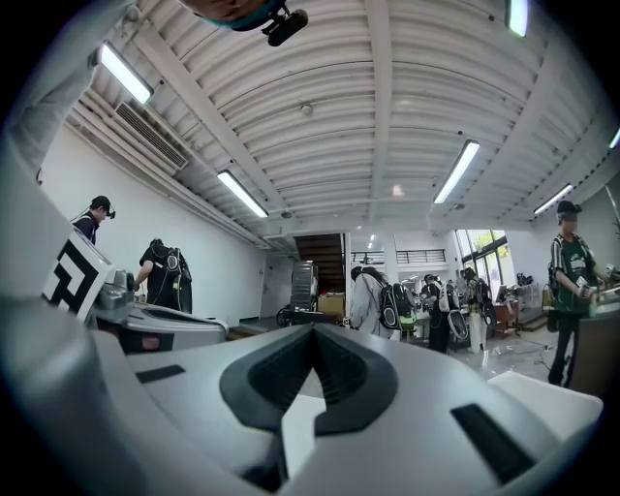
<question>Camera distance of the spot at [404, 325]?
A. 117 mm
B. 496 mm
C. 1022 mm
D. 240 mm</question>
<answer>C</answer>
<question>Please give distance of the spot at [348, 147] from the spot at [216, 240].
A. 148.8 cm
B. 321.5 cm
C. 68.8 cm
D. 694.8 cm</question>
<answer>B</answer>
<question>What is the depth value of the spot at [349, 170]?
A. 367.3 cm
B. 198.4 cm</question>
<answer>B</answer>
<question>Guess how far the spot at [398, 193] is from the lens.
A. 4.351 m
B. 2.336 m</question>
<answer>B</answer>
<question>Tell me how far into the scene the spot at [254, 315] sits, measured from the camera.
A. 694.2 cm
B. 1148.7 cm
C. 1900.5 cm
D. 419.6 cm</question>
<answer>D</answer>
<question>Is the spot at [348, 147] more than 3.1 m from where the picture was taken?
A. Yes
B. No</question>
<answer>B</answer>
